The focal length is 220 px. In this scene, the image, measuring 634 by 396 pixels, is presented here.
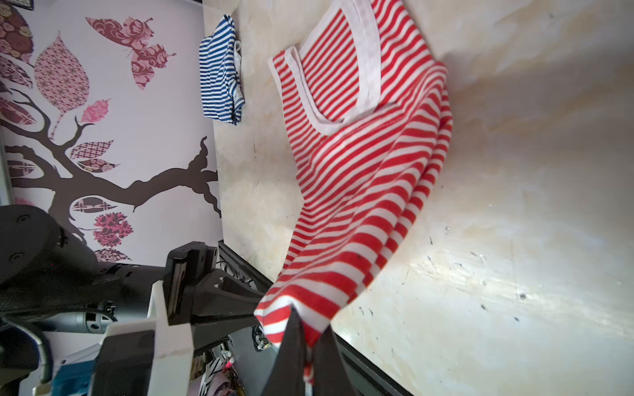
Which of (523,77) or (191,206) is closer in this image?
(523,77)

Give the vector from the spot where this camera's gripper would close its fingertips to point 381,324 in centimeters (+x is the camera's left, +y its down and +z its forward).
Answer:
(-7.6, 8.1, 13.5)

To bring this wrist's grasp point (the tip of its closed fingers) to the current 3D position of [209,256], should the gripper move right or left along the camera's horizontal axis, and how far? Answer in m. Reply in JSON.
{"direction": "left", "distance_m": 0.109}

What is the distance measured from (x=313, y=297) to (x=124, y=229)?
73.2 cm

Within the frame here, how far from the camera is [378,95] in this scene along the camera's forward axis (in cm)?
19.7

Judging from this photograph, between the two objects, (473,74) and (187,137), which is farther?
(187,137)

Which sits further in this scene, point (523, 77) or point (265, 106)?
point (265, 106)

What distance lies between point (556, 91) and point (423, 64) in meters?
0.076

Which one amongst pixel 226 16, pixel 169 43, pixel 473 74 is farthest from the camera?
pixel 169 43

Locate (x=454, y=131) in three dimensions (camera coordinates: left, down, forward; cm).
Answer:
(-10.5, -3.9, 15.9)

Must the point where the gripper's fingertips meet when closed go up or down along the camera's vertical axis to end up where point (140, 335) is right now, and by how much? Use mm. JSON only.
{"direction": "down", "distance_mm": 31}

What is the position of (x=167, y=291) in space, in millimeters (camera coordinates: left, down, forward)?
(125, 86, 197)

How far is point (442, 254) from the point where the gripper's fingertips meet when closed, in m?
0.133

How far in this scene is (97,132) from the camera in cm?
56.6

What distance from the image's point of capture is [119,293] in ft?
0.651

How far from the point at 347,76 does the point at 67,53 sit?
2.344ft

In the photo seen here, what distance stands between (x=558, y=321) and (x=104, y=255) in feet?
2.702

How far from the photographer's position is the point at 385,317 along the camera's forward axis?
22.5cm

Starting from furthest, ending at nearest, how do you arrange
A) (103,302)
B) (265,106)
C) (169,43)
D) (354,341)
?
(169,43)
(265,106)
(354,341)
(103,302)

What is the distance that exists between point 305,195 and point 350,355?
0.191 meters

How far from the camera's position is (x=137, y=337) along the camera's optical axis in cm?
12.9

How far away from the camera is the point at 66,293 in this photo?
172 mm

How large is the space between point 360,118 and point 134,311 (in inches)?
10.31

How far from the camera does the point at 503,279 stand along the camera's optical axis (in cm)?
14.5

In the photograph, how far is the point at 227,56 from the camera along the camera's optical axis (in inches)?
17.39

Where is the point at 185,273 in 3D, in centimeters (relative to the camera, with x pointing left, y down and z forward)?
(12.0, 7.7, 21.6)

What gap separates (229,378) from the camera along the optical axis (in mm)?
697
